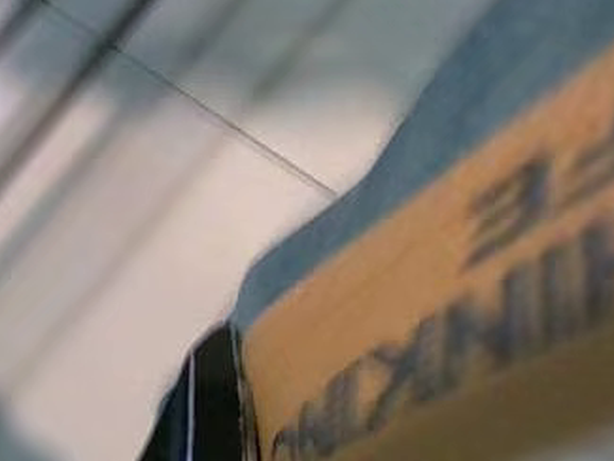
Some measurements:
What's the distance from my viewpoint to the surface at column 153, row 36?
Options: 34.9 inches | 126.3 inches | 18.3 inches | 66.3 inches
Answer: 34.9 inches
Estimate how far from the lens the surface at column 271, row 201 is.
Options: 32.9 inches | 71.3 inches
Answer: 32.9 inches
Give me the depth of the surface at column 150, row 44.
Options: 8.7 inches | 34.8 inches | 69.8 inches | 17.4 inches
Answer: 34.8 inches
